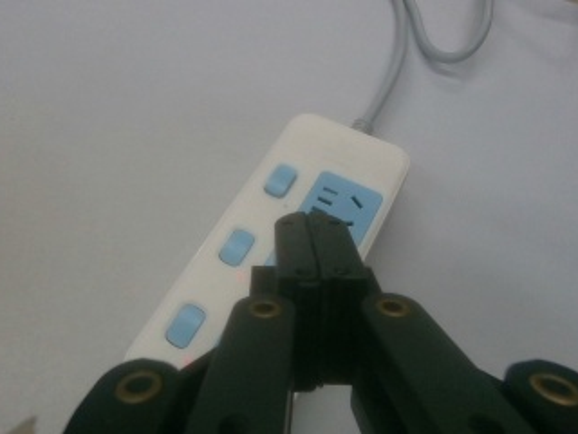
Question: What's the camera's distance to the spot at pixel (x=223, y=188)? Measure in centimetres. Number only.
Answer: 23.4

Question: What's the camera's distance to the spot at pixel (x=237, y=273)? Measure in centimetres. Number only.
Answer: 17.7

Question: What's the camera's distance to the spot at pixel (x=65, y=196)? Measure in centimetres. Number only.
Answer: 23.2

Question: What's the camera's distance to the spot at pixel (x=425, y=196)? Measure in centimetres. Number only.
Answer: 23.1

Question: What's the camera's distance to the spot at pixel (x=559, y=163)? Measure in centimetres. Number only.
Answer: 24.2

